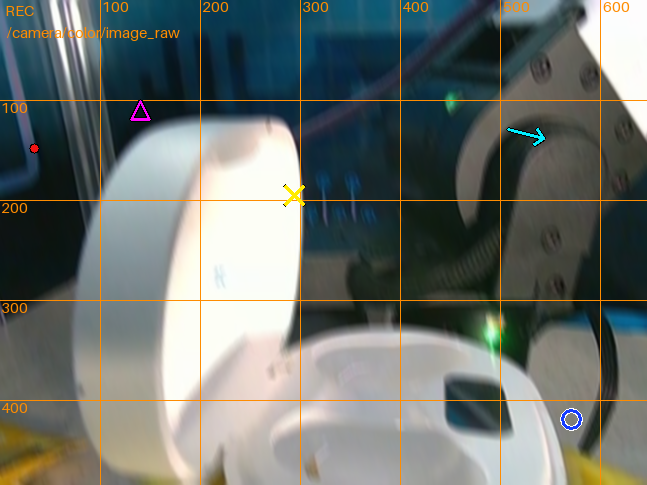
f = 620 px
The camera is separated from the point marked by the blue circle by 479 millimeters.
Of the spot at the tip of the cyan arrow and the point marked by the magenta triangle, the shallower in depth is the spot at the tip of the cyan arrow.
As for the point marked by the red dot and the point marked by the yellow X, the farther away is the point marked by the red dot.
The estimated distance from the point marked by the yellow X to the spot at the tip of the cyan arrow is 99 millimeters.
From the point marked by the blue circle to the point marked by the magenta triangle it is 620 millimeters.
